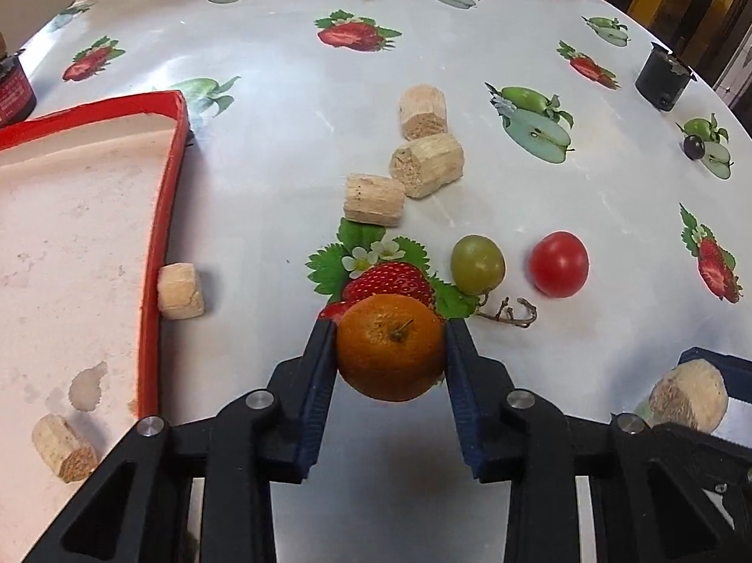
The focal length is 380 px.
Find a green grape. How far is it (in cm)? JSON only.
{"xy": [476, 258], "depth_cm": 16.4}
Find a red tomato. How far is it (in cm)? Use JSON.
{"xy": [557, 269], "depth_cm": 16.6}
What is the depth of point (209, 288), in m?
0.158
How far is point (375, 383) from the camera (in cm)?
10.6
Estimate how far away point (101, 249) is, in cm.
15.5
